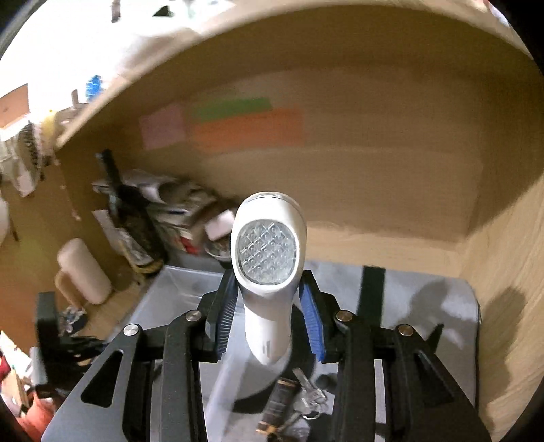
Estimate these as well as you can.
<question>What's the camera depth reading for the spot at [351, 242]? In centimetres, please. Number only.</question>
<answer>38.2</answer>
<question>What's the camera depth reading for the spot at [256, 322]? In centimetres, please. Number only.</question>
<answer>11.3</answer>
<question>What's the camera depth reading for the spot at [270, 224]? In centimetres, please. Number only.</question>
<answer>11.3</answer>
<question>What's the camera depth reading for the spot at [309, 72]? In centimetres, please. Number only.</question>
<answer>24.2</answer>
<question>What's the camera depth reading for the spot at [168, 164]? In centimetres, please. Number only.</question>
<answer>44.6</answer>
